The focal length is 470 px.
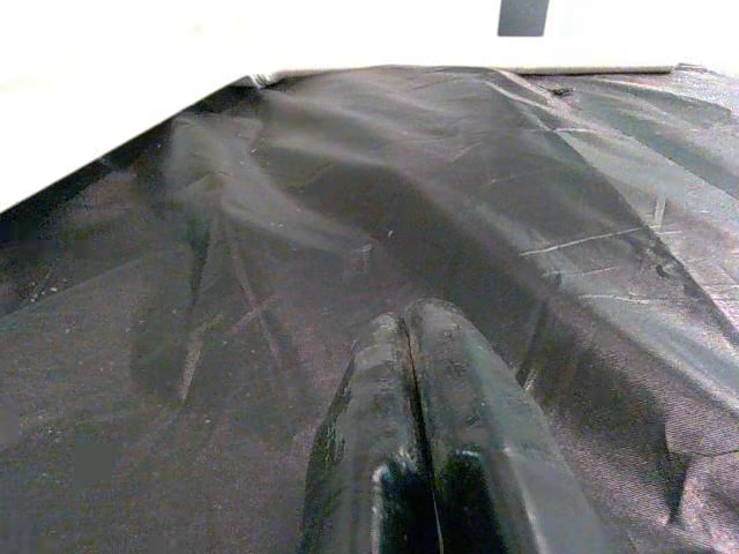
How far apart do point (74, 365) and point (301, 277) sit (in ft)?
0.266

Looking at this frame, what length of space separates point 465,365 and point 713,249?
0.455 ft

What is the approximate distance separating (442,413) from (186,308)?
131 mm

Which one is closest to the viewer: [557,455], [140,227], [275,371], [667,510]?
[557,455]

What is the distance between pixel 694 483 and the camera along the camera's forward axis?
109 millimetres

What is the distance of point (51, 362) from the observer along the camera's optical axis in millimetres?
155

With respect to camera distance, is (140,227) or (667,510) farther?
(140,227)

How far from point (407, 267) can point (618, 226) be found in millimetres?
80

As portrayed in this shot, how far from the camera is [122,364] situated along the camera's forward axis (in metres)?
0.152

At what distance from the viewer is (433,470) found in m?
0.061

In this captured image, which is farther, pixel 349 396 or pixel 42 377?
pixel 42 377

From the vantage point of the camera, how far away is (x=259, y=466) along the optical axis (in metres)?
0.133

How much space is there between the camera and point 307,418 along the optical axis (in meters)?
0.144

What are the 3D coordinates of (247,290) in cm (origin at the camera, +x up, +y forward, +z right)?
(-0.8, 18.2, -4.8)

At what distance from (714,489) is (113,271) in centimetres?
20.8

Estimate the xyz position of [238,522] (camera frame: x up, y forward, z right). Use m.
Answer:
(-0.066, 0.122, -0.034)

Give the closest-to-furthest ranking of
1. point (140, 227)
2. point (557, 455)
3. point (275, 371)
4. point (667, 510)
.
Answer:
point (557, 455) < point (667, 510) < point (275, 371) < point (140, 227)

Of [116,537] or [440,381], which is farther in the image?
[116,537]

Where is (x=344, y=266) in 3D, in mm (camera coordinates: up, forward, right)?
(2, 185, -10)

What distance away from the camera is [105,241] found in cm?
20.2

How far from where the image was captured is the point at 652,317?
138 millimetres

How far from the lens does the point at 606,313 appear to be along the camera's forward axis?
144 millimetres
